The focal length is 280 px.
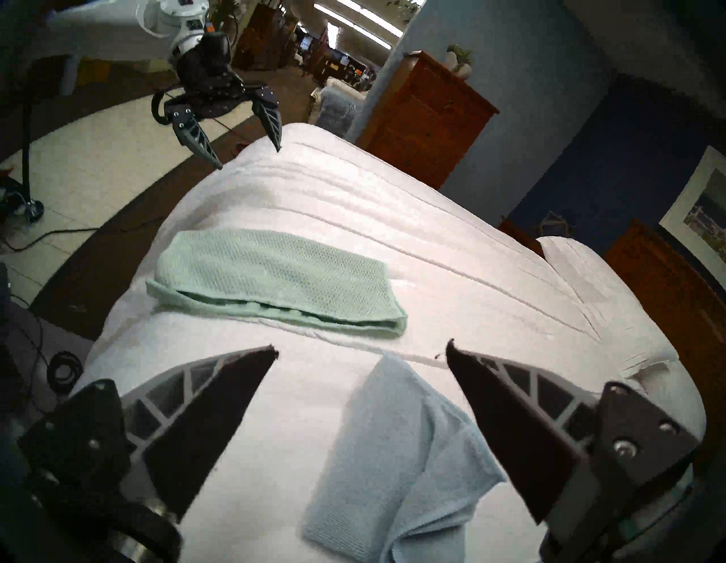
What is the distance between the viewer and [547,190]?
7.739 feet

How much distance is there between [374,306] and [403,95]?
165.6 cm

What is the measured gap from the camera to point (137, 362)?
19.1cm

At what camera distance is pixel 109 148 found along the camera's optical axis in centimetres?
140.5

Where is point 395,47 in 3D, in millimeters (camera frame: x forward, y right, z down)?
(1748, 257, -1600)

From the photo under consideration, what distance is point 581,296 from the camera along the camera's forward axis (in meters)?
1.129

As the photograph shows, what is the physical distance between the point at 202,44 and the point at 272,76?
6.188m

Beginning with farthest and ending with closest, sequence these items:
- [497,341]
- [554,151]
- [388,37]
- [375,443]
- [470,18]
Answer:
1. [388,37]
2. [554,151]
3. [470,18]
4. [497,341]
5. [375,443]

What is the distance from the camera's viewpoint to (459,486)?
0.181 meters

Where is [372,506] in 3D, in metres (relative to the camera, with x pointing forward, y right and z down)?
(0.154, 0.008, 0.145)

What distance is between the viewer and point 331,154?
713 mm

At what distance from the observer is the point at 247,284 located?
0.264 metres

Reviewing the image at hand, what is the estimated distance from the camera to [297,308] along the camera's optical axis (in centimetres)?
26.5

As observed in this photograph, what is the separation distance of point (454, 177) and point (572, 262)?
1.395 meters

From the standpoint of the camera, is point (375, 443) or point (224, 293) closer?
point (375, 443)

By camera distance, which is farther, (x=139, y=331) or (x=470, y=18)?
(x=470, y=18)

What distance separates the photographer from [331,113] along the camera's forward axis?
3309 millimetres

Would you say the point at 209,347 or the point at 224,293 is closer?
the point at 209,347

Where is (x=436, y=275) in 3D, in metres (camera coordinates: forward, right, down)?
(0.488, 0.138, 0.001)

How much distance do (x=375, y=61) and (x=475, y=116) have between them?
4013 millimetres

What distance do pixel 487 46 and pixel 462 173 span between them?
1006 mm

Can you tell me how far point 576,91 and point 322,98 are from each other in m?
2.761

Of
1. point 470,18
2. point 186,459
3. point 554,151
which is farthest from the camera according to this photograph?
point 554,151
